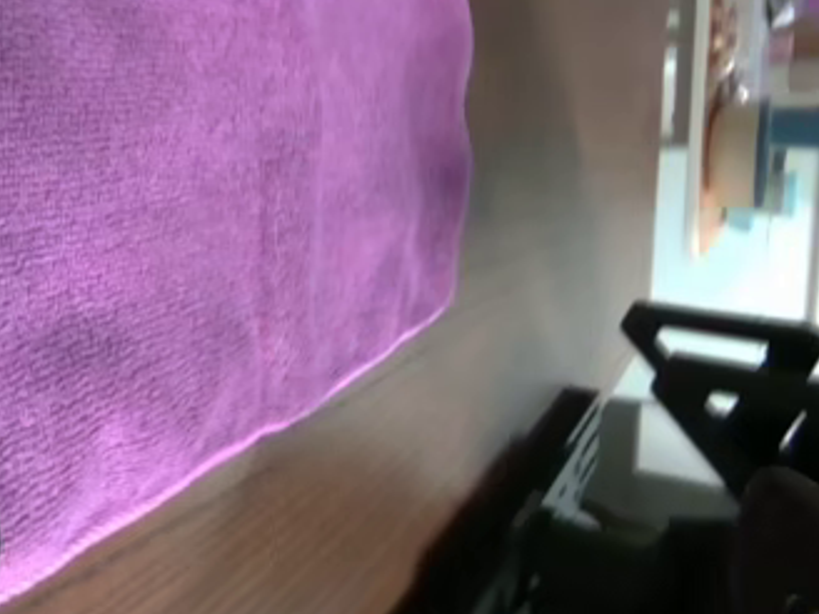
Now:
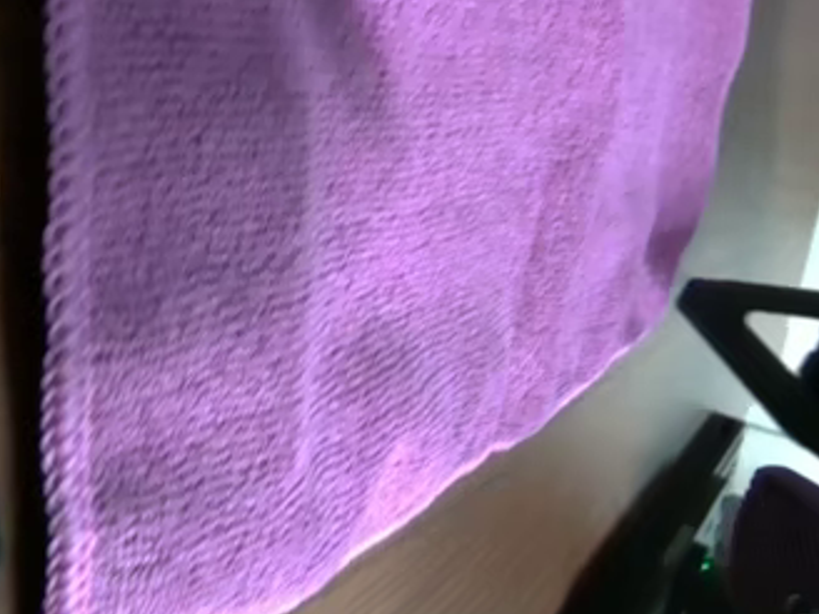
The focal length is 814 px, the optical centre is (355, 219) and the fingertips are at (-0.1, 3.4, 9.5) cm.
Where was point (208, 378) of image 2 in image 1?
out of view
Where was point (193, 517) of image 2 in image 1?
out of view
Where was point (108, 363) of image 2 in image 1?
out of view
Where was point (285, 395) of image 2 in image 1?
out of view
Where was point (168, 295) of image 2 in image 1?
out of view
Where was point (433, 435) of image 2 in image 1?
[155, 416]
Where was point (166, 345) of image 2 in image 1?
out of view
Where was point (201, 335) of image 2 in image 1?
out of view
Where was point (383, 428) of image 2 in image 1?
[82, 410]
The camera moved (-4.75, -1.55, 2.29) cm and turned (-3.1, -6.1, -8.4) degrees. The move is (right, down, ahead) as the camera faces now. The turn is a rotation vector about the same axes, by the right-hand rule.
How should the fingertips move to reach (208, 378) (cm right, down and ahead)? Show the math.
Match in image 1: out of view, so can't triangulate
Estimated depth ≈ 11.2 cm
Right of the camera = (x - centre x) × depth / focal length = (208 - 355) × 11.2 / 814 = -2.0 cm
Down from the camera = (y - centre y) × depth / focal length = (378 - 219) × 11.2 / 814 = 2.2 cm
From the fingertips = (right, down, depth) - fingertips = (-2.0, 2.2, 11.2) - (-0.1, 3.4, 9.5) = (-1.9, -1.2, 1.7) cm
Would closing now pinch that exact spot? no
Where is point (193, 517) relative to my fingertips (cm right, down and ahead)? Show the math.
Match in image 1: out of view, so can't triangulate
Estimated depth ≈ 11.0 cm
Right of the camera = (x - centre x) × depth / focal length = (193 - 355) × 11.0 / 814 = -2.2 cm
Down from the camera = (y - centre y) × depth / focal length = (517 - 219) × 11.0 / 814 = 4.0 cm
From the fingertips = (right, down, depth) - fingertips = (-2.2, 4.0, 11.0) - (-0.1, 3.4, 9.5) = (-2.1, 0.6, 1.5) cm
Would closing now pinch that exact spot? maybe
